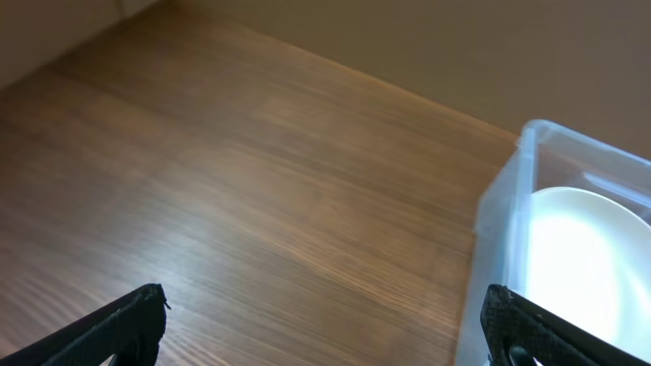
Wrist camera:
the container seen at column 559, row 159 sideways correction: right 28.3 centimeters
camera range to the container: 39.6 centimeters
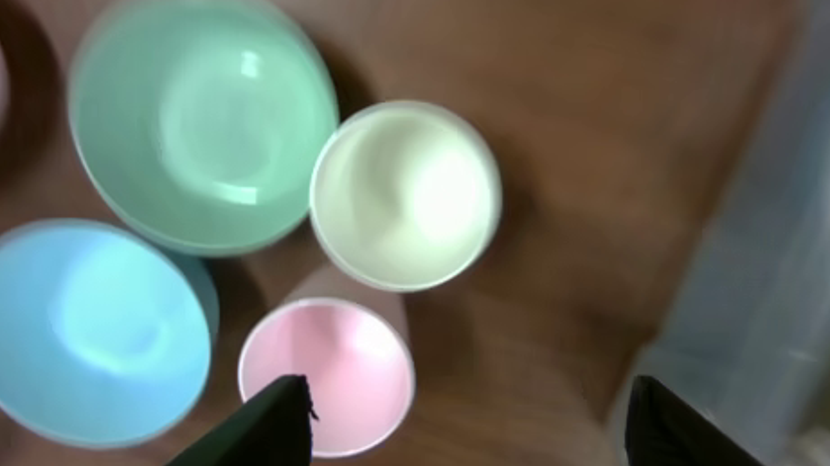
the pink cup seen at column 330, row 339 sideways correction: left 8.2 centimeters
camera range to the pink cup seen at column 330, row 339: 33.7 centimeters
